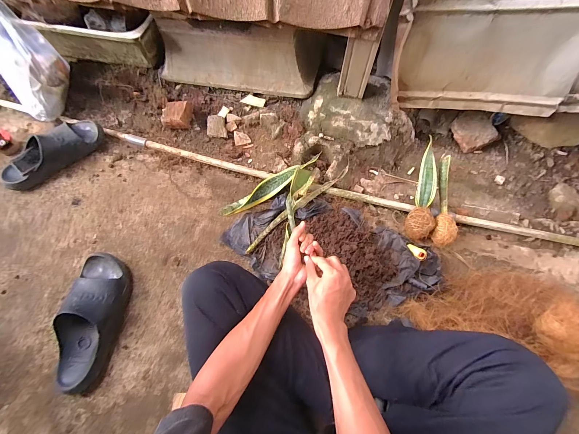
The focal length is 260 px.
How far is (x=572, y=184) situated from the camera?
804 mm

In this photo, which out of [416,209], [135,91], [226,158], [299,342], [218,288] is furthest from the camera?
[135,91]

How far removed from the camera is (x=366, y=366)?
1.648 feet

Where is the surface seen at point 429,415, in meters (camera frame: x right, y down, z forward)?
(0.231, 0.328, 0.421)

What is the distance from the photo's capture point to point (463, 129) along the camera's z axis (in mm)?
834

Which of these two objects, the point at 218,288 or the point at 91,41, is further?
the point at 91,41

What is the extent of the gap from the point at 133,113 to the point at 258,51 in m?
0.482

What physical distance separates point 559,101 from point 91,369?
4.275 feet

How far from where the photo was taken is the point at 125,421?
574 millimetres

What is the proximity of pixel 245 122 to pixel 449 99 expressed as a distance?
606 mm

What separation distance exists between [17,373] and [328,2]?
1105 millimetres

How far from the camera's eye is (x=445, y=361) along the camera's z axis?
0.432 meters

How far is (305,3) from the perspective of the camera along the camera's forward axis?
53.1cm

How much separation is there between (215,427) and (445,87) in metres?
0.909

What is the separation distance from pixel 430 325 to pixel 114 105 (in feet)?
3.903

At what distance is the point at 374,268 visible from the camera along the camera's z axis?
662mm

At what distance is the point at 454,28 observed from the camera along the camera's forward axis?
0.587 metres

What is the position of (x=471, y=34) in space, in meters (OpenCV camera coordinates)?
(0.417, -0.419, 0.586)

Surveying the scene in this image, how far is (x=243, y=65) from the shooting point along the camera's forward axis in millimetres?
816

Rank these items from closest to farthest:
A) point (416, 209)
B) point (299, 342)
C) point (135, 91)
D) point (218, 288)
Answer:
point (218, 288), point (299, 342), point (416, 209), point (135, 91)

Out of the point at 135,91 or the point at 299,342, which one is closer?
the point at 299,342

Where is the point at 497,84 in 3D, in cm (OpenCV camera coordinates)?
(53.8, -34.2, 66.0)

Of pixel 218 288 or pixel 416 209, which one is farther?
pixel 416 209
